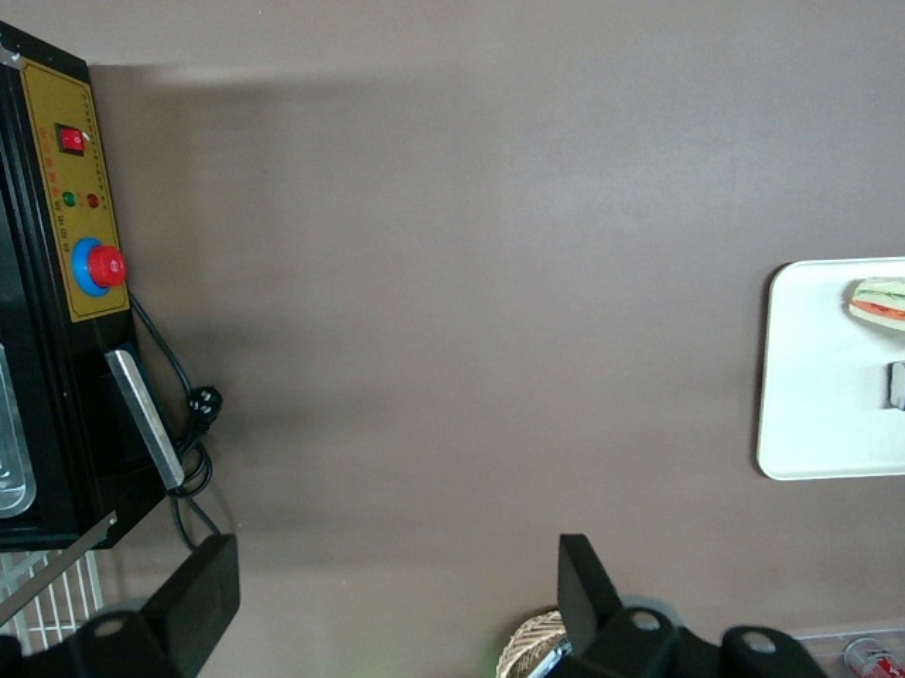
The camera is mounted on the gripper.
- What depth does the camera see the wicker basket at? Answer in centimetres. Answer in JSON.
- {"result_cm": 65.1}
